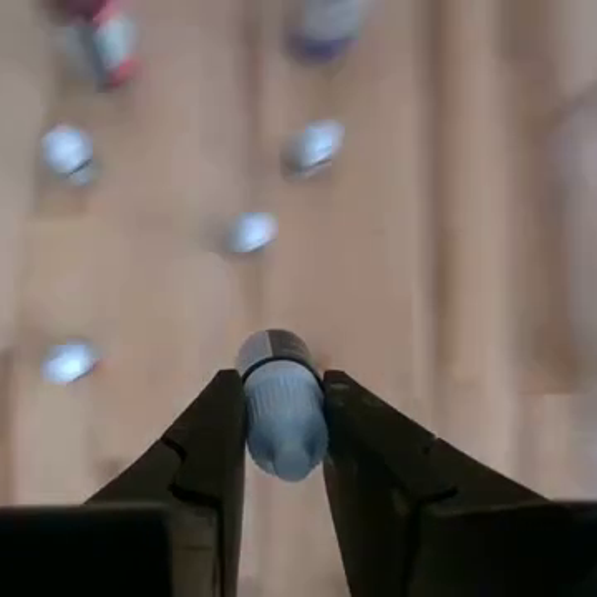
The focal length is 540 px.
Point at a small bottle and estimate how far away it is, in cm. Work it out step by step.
Location: (322, 30)
Edge pixels: (292, 30), (359, 30)
Size in pixels = 359 − 292 = 67 px
True size ≈ 3.4 cm
Depth = focal length × true size / size in pixels = 540 × 3.4 / 67 = 27.4 cm
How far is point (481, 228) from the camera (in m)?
0.296
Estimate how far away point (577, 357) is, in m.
0.294
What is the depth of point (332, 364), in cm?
28.8
